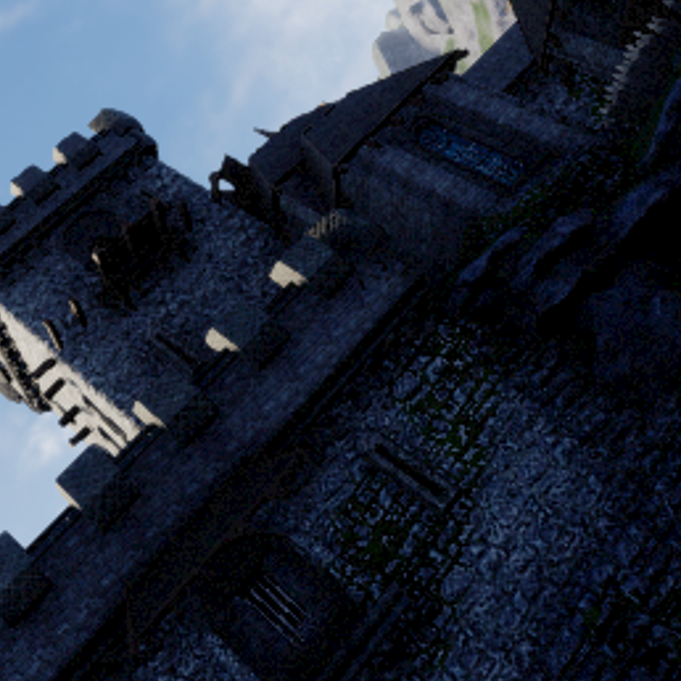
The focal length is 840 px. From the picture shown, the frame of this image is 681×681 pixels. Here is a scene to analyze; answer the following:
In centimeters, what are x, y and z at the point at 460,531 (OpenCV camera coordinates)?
(254, 428, 2244)

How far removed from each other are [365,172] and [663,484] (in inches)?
478

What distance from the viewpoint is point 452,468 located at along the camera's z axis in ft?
76.3

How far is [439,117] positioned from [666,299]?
9.79 meters

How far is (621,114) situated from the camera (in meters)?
29.0

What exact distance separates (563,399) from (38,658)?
567 inches

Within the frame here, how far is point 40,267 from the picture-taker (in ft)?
110

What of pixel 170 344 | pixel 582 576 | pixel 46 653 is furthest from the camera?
pixel 170 344

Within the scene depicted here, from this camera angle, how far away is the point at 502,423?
23.9m

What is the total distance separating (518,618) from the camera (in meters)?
21.5

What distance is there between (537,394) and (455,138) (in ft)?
32.4

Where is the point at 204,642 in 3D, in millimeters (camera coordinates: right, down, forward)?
(-3349, 6802, 20929)

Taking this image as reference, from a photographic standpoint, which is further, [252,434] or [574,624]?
[252,434]

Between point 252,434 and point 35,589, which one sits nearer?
point 35,589

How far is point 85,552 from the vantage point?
845 inches

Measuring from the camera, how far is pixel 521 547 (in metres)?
22.3

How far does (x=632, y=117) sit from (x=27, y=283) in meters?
22.8

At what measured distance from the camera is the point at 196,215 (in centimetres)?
3495

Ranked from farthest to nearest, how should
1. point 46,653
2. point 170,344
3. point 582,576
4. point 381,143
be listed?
point 170,344, point 381,143, point 582,576, point 46,653

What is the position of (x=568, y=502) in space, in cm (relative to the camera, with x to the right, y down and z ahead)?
(505, 354, 2287)

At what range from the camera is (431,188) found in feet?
91.1

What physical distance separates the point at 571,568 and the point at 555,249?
26.4ft
